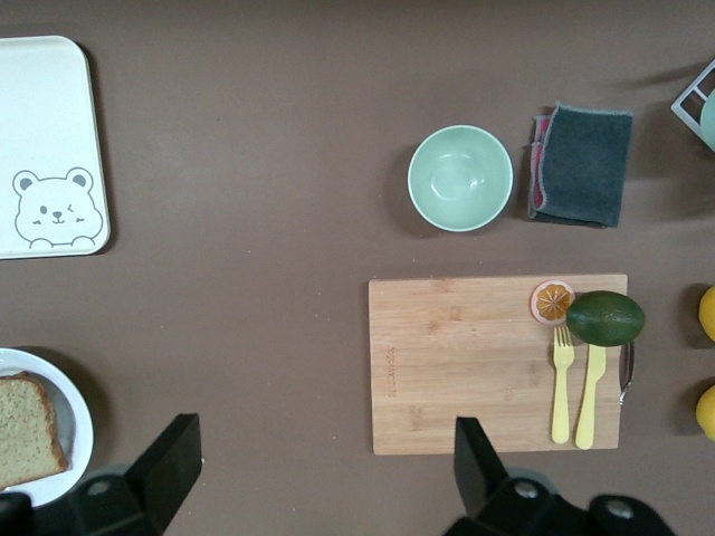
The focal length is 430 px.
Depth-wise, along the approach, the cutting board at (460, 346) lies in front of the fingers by 15.2 inches.
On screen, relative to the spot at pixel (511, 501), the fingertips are higher.
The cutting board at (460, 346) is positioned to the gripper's right.
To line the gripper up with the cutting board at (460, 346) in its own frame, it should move 5.7 inches to the right and 3.3 inches down.
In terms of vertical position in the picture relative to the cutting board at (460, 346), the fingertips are further down.
